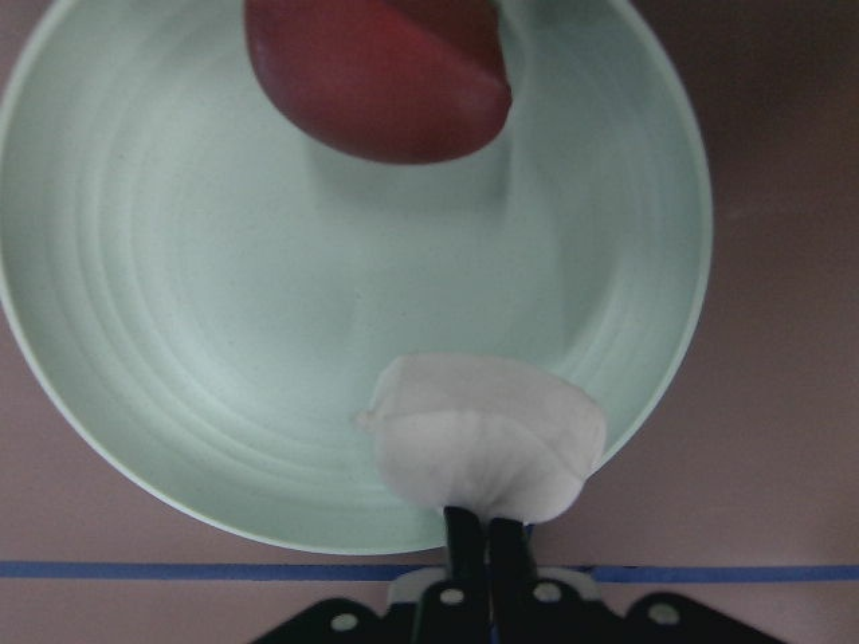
Actual length of the white bun, please.
7 cm.
7 cm: is the white bun wider than that?
No.
